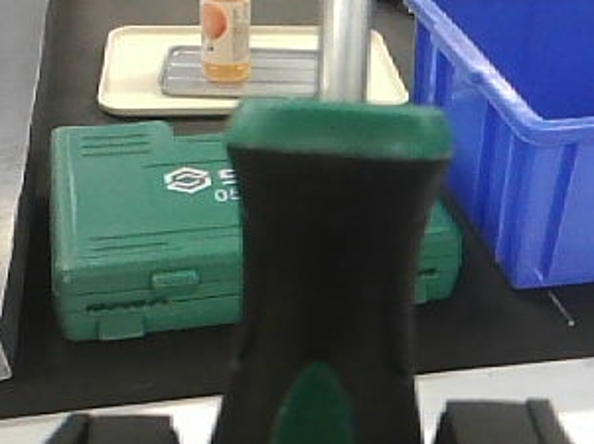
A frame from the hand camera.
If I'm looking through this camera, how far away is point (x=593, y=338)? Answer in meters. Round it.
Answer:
0.86 meters
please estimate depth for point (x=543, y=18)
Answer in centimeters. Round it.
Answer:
109 centimeters
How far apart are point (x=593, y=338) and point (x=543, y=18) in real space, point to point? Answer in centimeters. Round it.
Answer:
40 centimeters
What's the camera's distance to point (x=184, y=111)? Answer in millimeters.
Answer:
1159 millimeters
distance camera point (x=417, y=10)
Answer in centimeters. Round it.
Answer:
102 centimeters
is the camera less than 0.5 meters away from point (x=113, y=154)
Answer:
no
